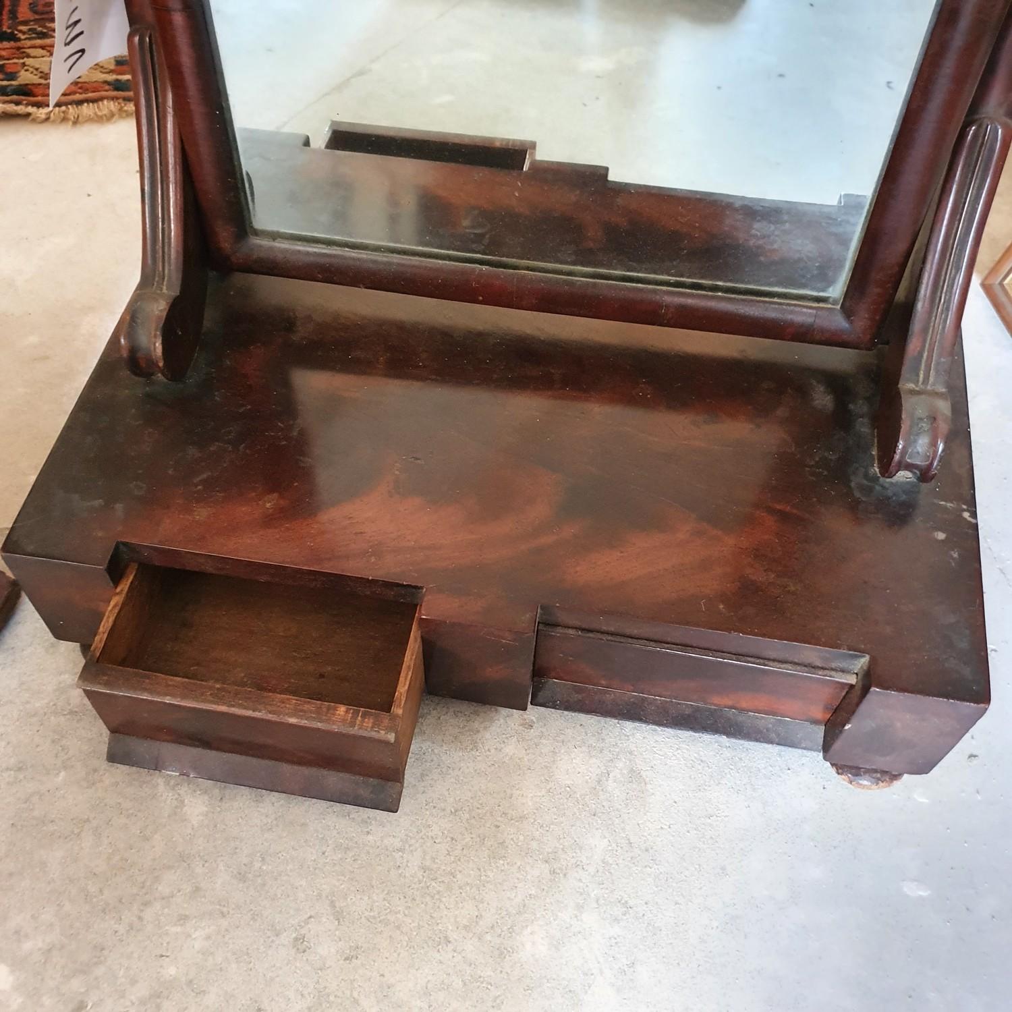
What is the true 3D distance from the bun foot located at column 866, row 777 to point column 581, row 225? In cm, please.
35.5cm
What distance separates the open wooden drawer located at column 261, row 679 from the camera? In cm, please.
77.6cm
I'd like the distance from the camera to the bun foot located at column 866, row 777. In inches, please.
31.1in
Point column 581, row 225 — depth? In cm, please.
84.7cm
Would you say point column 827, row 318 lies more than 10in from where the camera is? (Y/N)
Y
